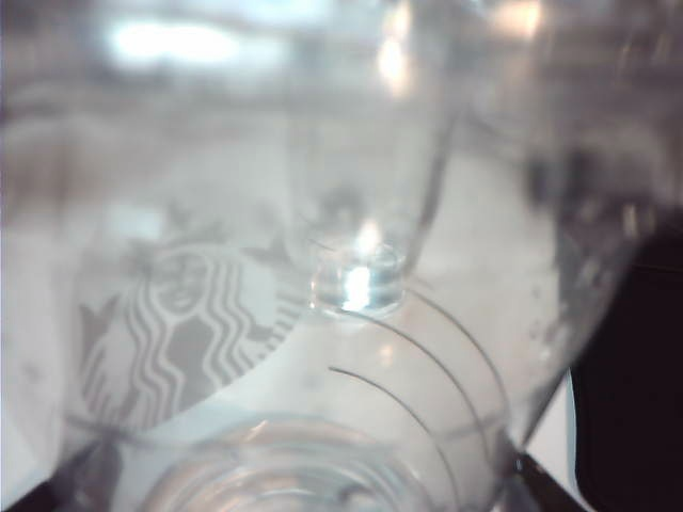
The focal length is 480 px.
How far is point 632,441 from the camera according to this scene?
0.585 feet

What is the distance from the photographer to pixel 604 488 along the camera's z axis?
0.16 metres

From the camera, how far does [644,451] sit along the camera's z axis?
174mm

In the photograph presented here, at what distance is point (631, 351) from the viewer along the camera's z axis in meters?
0.23

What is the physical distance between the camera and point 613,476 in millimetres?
166

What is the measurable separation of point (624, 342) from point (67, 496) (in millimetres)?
232

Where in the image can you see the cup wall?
[353,320]

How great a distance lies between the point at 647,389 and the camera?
20.3cm

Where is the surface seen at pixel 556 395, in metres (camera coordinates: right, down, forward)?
(0.085, 0.057, 0.200)

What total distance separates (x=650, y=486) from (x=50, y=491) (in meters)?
0.18

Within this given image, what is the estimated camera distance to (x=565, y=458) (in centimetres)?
17.4

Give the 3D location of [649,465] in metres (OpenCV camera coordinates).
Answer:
(0.104, 0.073, 0.169)

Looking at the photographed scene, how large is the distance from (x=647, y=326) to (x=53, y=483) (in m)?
0.26

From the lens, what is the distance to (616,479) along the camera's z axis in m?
0.17
